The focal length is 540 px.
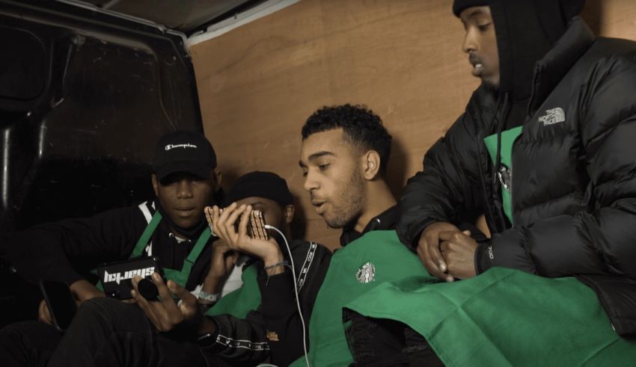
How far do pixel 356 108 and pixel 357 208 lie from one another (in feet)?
1.07

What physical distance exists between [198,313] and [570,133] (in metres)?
0.78

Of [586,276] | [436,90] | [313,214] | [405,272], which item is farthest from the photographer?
[313,214]

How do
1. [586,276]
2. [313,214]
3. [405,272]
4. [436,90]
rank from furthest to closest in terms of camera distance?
[313,214]
[436,90]
[405,272]
[586,276]

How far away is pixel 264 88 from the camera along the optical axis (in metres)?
1.85

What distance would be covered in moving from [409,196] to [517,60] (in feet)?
1.14

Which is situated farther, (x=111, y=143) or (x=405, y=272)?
(x=111, y=143)

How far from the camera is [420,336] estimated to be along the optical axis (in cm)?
65

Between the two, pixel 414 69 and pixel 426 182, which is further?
pixel 414 69

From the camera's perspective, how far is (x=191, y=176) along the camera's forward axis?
1598 mm

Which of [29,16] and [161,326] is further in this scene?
[29,16]

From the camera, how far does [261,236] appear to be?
1.25m

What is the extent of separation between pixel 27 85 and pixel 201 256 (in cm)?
73

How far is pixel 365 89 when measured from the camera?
159cm

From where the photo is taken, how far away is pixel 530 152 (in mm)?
954

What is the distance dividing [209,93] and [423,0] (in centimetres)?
91

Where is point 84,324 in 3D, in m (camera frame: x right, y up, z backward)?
(-0.42, -0.25, -0.97)

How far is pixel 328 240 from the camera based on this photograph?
5.54 ft

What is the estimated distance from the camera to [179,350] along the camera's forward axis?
1117 millimetres

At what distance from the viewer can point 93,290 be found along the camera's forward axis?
1420mm

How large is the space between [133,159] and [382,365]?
133 cm

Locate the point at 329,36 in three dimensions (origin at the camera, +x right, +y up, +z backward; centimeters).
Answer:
(4, 45, -167)

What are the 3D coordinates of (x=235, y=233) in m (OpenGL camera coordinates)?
(-0.19, -0.11, -1.24)
